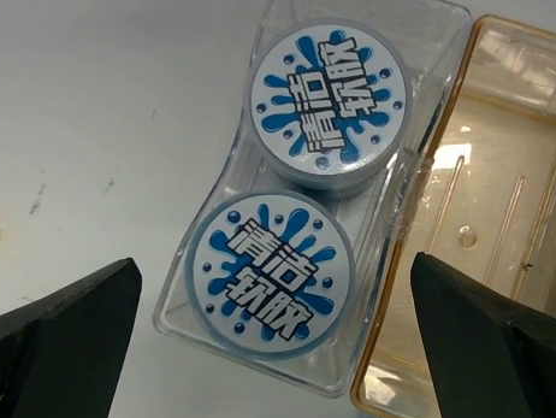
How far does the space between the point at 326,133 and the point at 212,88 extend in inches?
4.10

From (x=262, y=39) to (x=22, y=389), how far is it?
0.697ft

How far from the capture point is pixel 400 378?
0.23 metres

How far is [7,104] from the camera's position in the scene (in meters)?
0.27

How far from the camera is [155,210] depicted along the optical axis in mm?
256

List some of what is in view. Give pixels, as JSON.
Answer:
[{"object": "clear box", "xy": [385, 4]}]

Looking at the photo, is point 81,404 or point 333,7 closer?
point 81,404

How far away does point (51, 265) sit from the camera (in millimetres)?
259

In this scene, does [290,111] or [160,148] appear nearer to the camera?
[290,111]

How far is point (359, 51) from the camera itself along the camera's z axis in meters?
0.18

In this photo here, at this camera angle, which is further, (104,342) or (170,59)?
(170,59)

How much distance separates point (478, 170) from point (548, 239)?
0.05 meters

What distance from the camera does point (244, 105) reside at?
0.18m

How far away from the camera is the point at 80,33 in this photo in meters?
0.27

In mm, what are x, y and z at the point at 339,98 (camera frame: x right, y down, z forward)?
(23, -42, 178)

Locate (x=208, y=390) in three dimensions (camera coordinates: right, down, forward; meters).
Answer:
(-0.036, 0.094, 0.246)

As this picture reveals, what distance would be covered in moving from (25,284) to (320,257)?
176mm

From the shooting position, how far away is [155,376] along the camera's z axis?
249 mm
